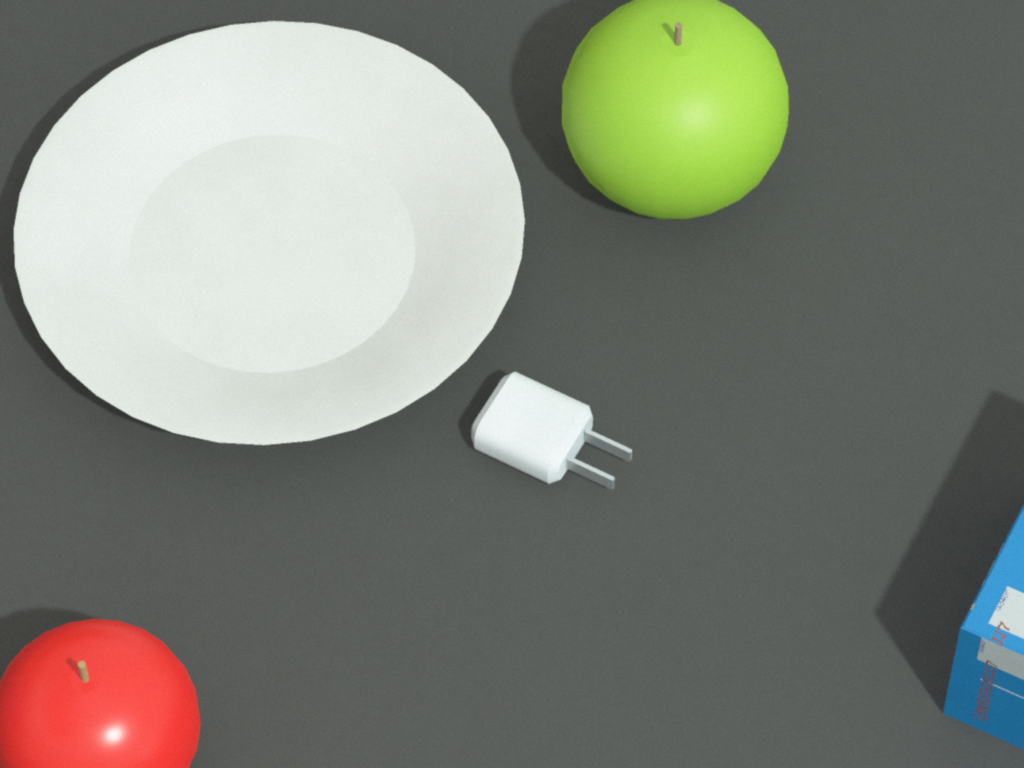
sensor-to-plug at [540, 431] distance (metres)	1.27
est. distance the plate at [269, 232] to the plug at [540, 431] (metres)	0.14
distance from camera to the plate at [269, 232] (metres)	1.33
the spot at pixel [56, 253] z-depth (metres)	1.31
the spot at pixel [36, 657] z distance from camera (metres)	1.18
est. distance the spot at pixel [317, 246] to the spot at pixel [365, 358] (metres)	0.05
